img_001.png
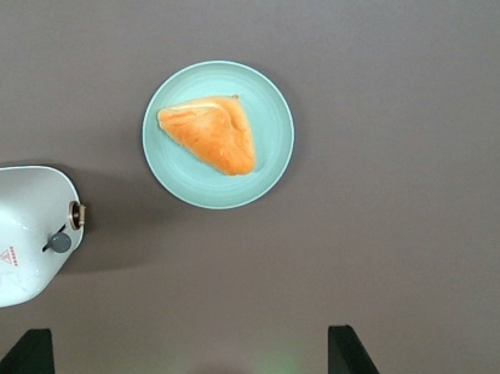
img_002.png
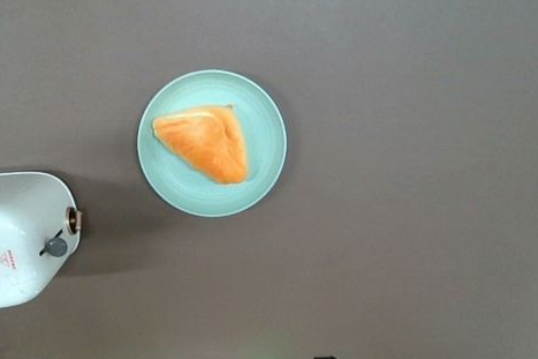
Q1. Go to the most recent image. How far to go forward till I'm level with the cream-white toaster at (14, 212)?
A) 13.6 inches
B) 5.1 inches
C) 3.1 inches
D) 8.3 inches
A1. A

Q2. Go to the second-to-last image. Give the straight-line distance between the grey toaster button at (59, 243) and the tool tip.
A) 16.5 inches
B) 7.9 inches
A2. A

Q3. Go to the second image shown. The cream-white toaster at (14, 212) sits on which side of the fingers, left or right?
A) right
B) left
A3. B

